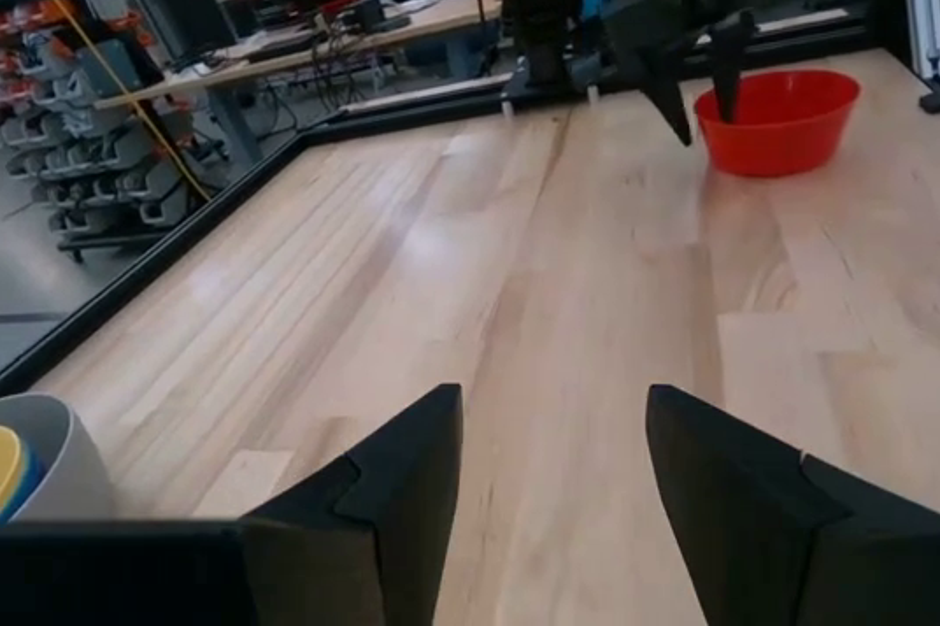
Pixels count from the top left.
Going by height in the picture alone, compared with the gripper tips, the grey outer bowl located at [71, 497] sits lower.
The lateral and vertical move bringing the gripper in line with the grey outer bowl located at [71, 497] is 239 millimetres to the left and 134 millimetres down.
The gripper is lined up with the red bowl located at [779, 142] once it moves 193 millimetres to the right and 33 millimetres up.
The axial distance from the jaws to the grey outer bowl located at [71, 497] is 147 millimetres.
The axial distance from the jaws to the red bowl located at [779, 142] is 346 millimetres.
